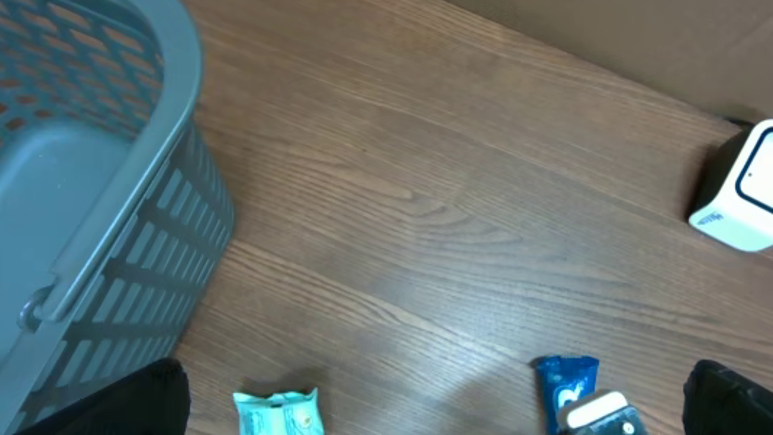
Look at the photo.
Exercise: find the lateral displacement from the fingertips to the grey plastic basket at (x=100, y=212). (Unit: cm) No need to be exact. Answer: For the grey plastic basket at (x=100, y=212): 15 centimetres left.
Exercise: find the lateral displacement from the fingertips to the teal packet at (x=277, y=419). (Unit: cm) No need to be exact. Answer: For the teal packet at (x=277, y=419): 13 centimetres left.
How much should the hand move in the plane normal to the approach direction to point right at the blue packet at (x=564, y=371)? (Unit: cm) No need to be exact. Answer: The sideways and vertical offset from the gripper's axis to the blue packet at (x=564, y=371) is 13 centimetres right and 27 centimetres down.
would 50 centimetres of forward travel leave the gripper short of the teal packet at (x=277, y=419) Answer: no
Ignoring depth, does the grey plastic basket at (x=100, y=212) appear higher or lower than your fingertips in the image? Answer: In the image, the grey plastic basket at (x=100, y=212) appears higher than the fingertips.
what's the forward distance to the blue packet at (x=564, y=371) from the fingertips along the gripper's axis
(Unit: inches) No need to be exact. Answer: Close to 11 inches.
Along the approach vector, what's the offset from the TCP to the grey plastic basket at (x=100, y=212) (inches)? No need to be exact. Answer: Estimated 5 inches.
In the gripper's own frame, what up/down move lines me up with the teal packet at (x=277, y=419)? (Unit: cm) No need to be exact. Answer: For the arm to point straight at the teal packet at (x=277, y=419), its up/down shift in the end effector's frame is 27 centimetres down.
